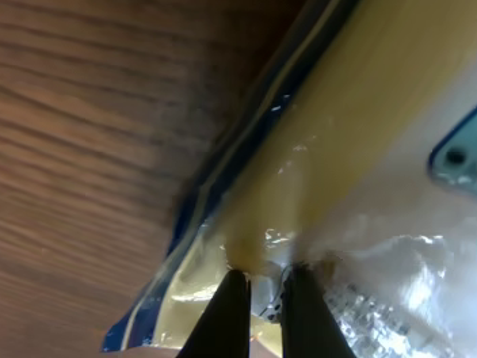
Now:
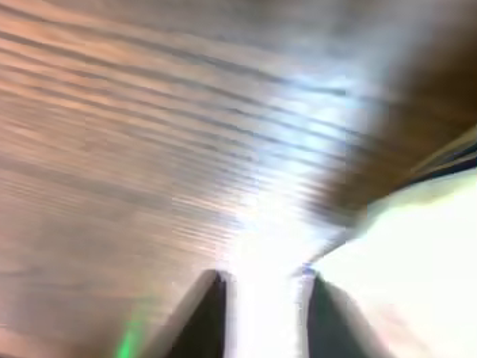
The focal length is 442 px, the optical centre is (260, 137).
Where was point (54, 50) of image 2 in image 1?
[81, 152]
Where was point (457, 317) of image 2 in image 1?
out of view
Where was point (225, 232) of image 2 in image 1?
hidden
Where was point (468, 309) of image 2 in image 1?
out of view
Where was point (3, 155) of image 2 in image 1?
out of view
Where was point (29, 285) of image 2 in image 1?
out of view
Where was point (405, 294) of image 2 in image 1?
out of view
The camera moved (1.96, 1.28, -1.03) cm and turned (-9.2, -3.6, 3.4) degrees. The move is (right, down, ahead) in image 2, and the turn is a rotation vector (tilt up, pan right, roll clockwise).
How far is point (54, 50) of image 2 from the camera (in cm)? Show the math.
In image 1: (81, 152)
Lens distortion: small
With the camera's turn undone = (81, 152) rotated by (9.2, 3.6, -3.4) degrees = (111, 91)
Parallax in x = 111 - 54 = 57 px
Pixels from centre = 111 - 260 = -149 px
Depth = (focal length * move right - pixels from centre * move ahead) / parallax = (442 * 1.96 - (-149) * (-1.03)) / 57 = (866.32 - 153.47) / 57 = 712.85 / 57 = 12.5 cm
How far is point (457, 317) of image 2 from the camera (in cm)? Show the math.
In image 1: out of view, so can't triangulate
Estimated depth: about 13.7 cm
